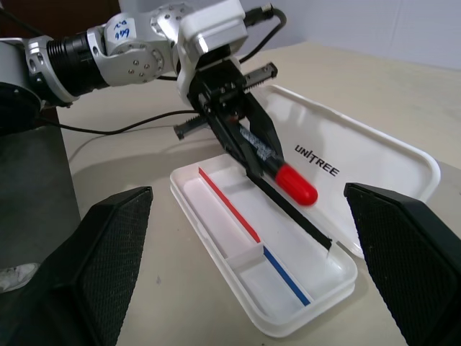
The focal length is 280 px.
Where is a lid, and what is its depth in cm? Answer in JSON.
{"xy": [335, 151], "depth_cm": 25.8}
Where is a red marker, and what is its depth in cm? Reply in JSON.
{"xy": [285, 176], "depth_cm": 23.4}
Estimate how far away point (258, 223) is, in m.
0.273
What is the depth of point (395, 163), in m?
0.217
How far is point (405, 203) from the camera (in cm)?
7.4
